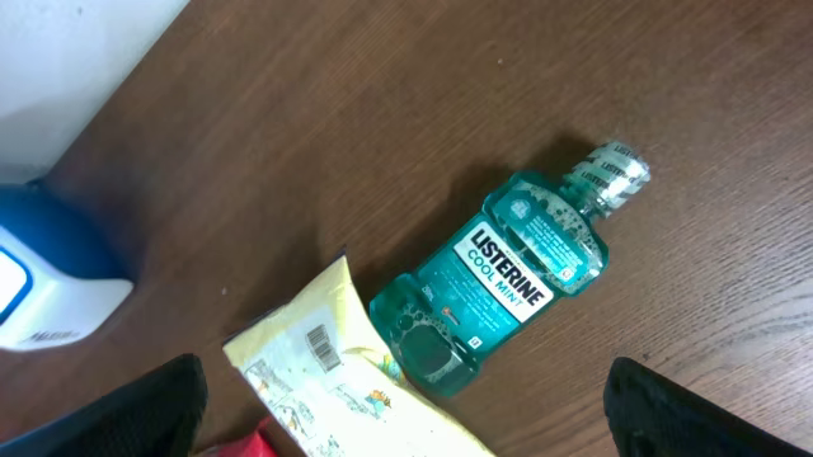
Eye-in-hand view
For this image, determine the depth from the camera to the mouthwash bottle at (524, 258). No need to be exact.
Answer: 227mm or so.
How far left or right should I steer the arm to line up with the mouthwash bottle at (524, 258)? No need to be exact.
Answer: Roughly 66mm right for the mouthwash bottle at (524, 258).
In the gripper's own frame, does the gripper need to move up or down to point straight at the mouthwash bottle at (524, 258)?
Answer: You'd move down.
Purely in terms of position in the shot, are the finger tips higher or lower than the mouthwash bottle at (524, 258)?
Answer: In the shot, the finger tips appear lower than the mouthwash bottle at (524, 258).
